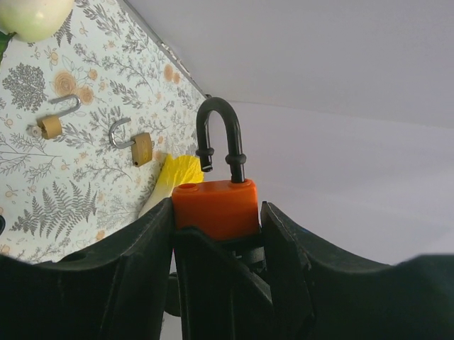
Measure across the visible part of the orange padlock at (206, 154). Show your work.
True size ≈ 6.8 cm
Endpoints: (199, 108), (221, 240)
Size in the image = √((221 − 199)² + (240 − 108)²) = 134 px
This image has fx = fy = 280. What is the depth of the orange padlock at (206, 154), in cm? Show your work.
Depth = focal length × true size ÷ size in the image = 280 × 6.8 ÷ 134 = 14.2 cm
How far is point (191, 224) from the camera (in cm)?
13.5
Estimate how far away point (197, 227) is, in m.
0.13
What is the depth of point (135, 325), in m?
0.08
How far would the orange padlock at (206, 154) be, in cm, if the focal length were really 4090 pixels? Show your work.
Depth = focal length × true size ÷ size in the image = 4090 × 6.8 ÷ 134 = 207.6 cm
